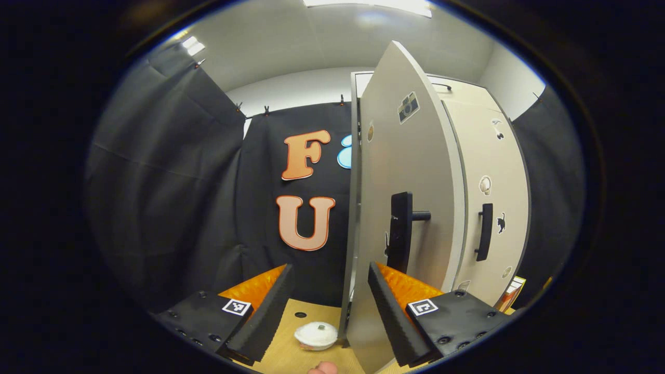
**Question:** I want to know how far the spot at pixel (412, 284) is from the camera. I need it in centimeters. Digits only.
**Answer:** 9.4

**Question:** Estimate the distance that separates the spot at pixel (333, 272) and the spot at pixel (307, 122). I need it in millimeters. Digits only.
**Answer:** 959

